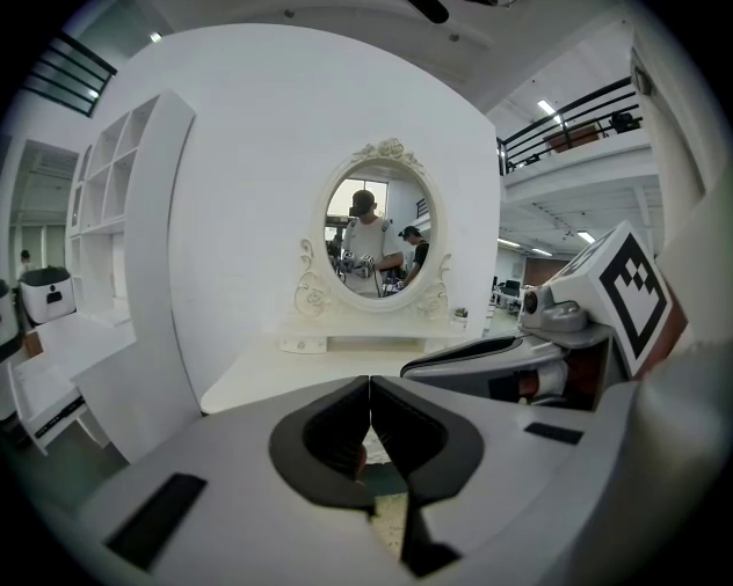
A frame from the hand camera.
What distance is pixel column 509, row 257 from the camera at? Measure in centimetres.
446.8 cm

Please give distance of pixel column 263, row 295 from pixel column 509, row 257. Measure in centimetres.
628.7 cm

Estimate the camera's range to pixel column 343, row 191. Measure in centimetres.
62.1 cm

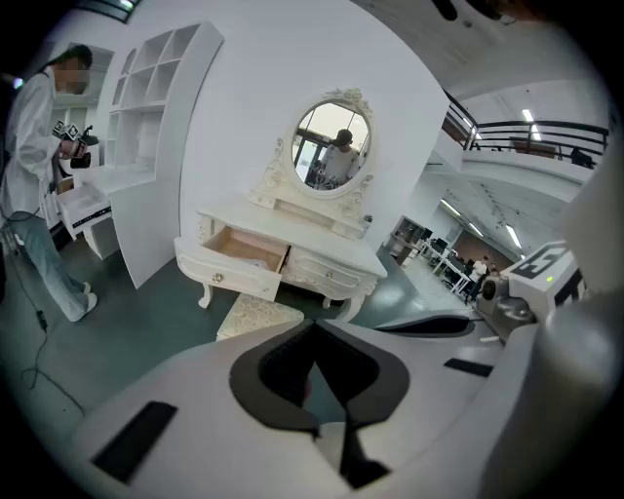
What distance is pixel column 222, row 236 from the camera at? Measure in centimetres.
60.2 cm

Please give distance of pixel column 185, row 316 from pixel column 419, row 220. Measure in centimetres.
494.3 cm

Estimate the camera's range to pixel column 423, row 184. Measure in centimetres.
310.3 cm

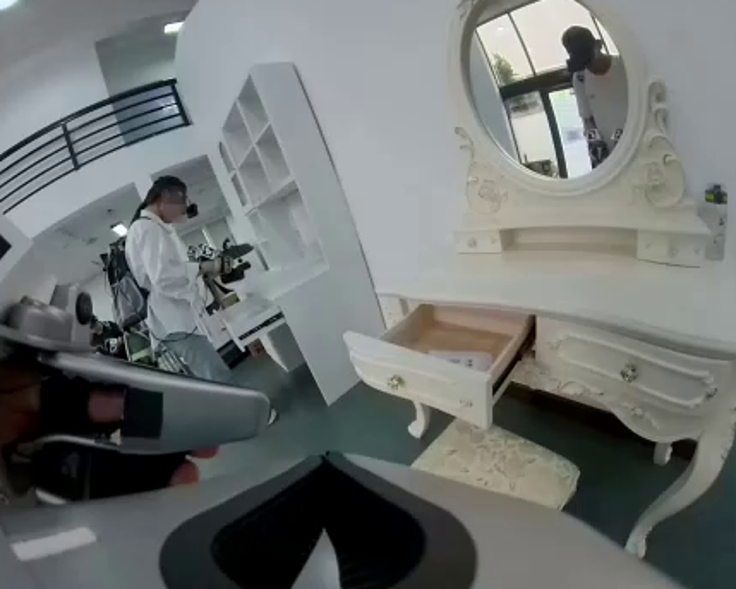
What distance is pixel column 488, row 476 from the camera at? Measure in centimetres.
48.2 cm

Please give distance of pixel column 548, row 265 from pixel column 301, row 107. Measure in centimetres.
133.2 cm

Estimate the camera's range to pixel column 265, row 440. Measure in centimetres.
128.4 cm

